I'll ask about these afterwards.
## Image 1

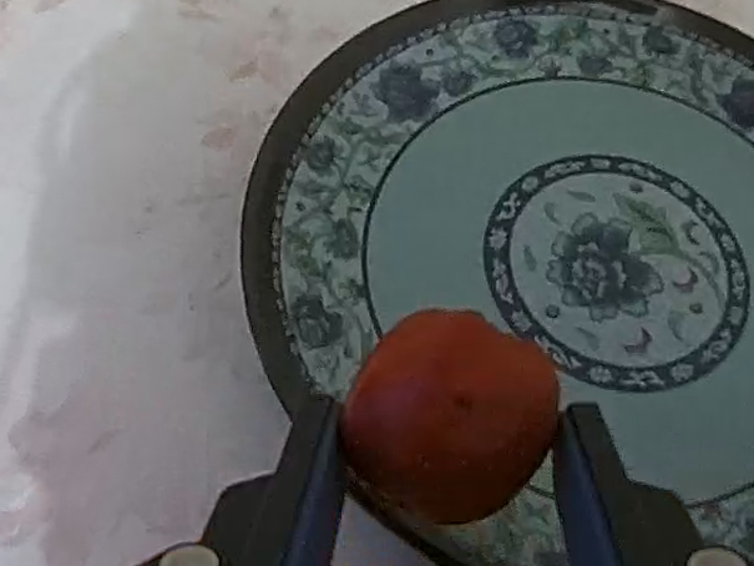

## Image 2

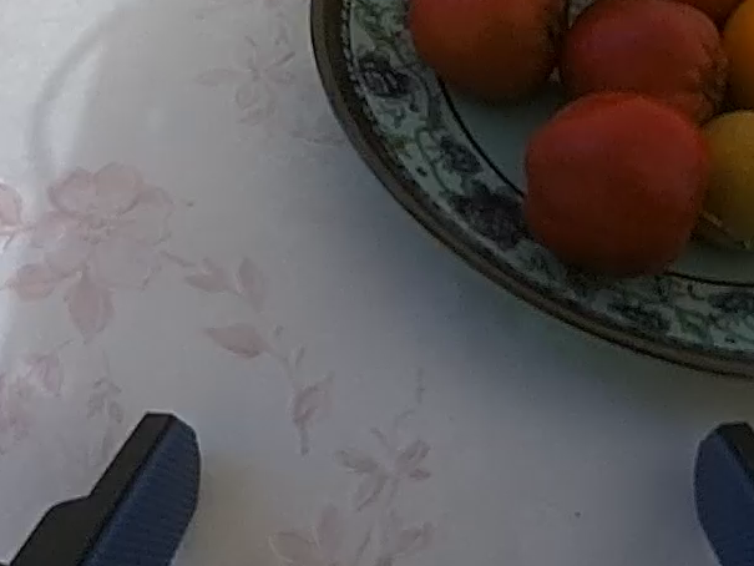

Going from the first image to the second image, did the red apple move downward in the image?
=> no
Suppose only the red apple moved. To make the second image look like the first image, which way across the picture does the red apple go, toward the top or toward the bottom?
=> toward the bottom
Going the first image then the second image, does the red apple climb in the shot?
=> yes
